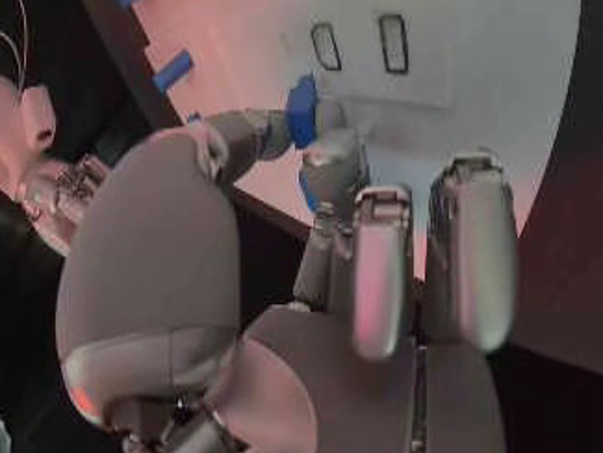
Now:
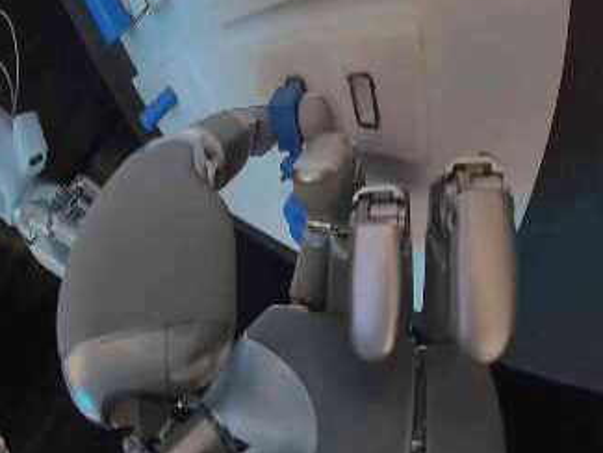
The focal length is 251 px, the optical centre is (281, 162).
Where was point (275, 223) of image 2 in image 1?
[287, 195]
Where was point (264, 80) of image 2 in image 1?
[289, 33]
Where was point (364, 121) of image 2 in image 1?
[393, 66]
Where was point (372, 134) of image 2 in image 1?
[400, 80]
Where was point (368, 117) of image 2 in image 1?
[397, 62]
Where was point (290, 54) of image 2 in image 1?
[318, 1]
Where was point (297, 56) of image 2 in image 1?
[326, 3]
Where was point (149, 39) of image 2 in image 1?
[165, 2]
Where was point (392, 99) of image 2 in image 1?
[421, 43]
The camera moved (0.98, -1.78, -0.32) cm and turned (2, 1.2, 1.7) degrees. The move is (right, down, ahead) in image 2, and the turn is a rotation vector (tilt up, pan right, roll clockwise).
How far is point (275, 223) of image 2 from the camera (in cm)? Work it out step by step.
Same point in image 1: (287, 195)
Lens distortion: too large to triangulate
Estimated depth ≈ 29.9 cm
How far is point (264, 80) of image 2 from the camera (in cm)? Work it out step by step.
Same point in image 1: (289, 33)
Lens distortion: too large to triangulate
Estimated depth ≈ 14.5 cm
